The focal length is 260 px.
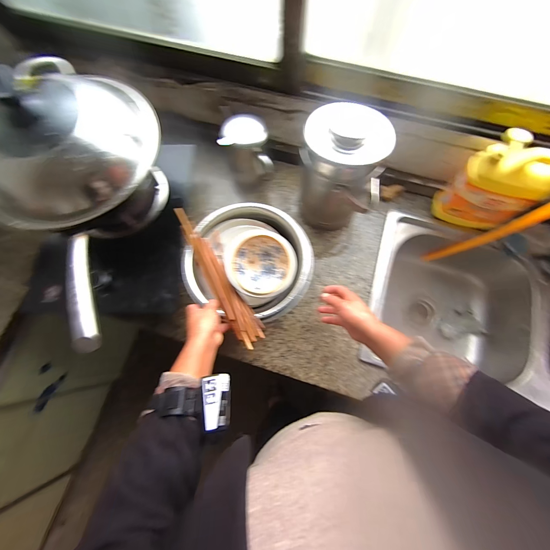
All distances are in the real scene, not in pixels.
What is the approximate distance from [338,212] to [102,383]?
1.283 meters

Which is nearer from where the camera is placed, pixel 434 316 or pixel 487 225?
pixel 487 225

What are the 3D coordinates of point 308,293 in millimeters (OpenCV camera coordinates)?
(81, 46, 628)

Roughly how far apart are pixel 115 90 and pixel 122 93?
0.48 inches

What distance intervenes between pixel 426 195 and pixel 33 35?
43.12 inches

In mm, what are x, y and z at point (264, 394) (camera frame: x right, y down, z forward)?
(-51, 595, 1282)

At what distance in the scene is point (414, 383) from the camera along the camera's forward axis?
0.356 meters

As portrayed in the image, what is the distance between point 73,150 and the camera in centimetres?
39.5

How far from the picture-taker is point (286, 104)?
606mm

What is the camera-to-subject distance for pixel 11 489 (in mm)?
874

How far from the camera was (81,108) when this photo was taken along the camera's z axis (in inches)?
16.92

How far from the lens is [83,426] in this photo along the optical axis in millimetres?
1155

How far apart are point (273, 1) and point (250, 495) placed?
68.9 centimetres

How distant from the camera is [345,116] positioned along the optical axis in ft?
1.576

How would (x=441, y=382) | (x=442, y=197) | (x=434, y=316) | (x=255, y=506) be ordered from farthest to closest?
(x=434, y=316)
(x=442, y=197)
(x=441, y=382)
(x=255, y=506)

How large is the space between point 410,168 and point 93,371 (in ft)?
4.514

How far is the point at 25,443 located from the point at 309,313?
3.536 ft

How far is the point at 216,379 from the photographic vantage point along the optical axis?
0.347 meters

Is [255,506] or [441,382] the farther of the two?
[441,382]

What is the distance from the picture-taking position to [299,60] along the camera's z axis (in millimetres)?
519

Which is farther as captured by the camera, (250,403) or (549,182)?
(250,403)

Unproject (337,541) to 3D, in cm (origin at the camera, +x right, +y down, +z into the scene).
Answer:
(3.8, 16.3, 15.7)

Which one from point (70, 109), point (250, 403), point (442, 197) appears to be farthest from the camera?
point (250, 403)
